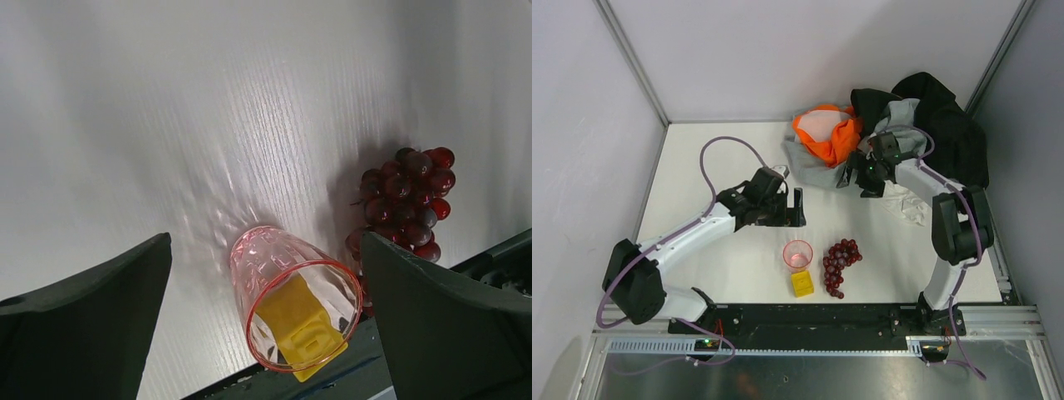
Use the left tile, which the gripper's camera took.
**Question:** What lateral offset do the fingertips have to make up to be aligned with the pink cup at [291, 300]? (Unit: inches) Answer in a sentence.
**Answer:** The lateral move that lines the hand up with the pink cup at [291, 300] is 0.8 in to the right.

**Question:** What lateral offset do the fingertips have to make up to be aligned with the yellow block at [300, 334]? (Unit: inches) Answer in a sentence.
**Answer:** The lateral move that lines the hand up with the yellow block at [300, 334] is 1.1 in to the right.

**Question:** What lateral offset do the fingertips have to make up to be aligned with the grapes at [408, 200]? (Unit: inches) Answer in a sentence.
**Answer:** The lateral move that lines the hand up with the grapes at [408, 200] is 4.6 in to the right.

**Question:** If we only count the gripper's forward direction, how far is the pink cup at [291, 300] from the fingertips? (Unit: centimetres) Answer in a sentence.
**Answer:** Projected onto the approach axis, the distance from the fingertips to the pink cup at [291, 300] comes to 3.3 cm.

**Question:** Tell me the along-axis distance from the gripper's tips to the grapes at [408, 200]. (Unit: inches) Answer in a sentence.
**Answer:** Counting only the direction the gripper points, the grapes at [408, 200] is ahead of the jaw tips by 3.6 in.

